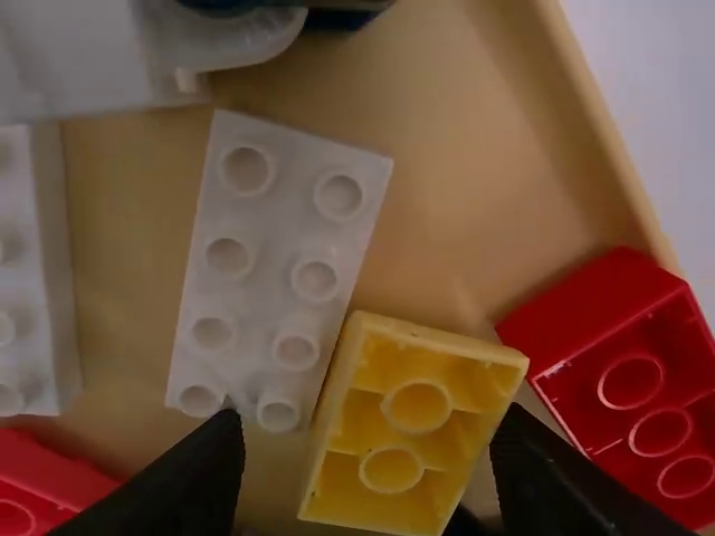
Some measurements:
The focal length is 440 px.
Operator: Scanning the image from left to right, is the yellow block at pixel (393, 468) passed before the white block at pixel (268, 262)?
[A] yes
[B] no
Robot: B
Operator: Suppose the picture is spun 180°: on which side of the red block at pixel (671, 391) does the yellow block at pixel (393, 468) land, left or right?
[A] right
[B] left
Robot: A
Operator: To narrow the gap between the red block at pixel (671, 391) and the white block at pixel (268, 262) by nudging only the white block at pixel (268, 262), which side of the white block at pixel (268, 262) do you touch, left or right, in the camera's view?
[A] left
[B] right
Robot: A
